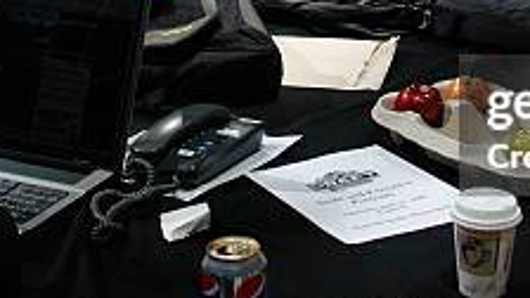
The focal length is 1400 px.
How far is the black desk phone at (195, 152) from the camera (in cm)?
235.0
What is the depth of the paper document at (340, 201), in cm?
226.6
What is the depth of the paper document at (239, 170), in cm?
238.5
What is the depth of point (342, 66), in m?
2.873
